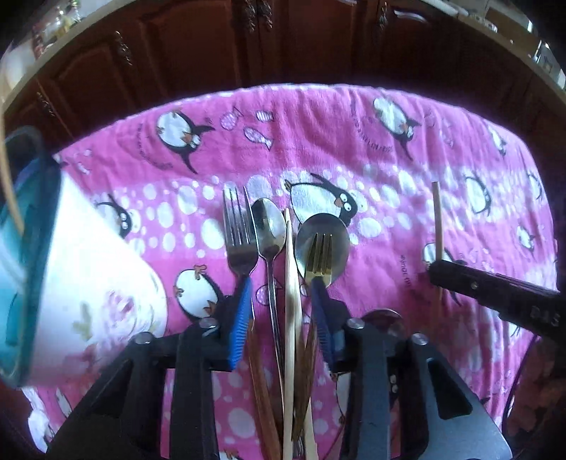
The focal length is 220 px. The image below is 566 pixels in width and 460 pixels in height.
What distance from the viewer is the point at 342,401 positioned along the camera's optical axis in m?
0.105

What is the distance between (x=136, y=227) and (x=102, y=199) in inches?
2.27

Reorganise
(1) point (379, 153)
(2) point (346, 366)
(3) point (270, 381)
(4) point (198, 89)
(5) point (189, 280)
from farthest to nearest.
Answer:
1. (4) point (198, 89)
2. (1) point (379, 153)
3. (5) point (189, 280)
4. (3) point (270, 381)
5. (2) point (346, 366)

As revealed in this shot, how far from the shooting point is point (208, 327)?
0.254ft

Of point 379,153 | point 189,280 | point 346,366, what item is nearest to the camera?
point 346,366

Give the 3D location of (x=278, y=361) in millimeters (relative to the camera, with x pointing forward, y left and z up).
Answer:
(120, 1, -82)

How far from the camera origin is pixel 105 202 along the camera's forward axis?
15.9 centimetres

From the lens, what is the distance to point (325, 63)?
22.71 inches

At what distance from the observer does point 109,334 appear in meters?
0.067

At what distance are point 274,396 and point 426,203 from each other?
195mm

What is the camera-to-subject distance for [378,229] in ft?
0.511

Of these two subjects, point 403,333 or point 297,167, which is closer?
point 403,333

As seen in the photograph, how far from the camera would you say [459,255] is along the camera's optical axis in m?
0.143

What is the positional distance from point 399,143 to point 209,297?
19.9 cm

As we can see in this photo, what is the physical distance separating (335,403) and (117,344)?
0.431ft

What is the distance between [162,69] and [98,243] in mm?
713

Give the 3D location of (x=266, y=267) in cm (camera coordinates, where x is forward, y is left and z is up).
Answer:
(14.6, 0.9, -2.5)

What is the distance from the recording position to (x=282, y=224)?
6.19 inches

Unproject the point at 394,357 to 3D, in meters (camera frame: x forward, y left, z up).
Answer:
(0.063, -0.043, -0.047)

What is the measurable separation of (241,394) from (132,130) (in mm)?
231

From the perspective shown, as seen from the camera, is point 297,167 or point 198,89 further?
point 198,89

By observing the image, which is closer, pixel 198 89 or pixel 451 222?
pixel 451 222

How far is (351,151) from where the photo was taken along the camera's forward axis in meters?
0.165
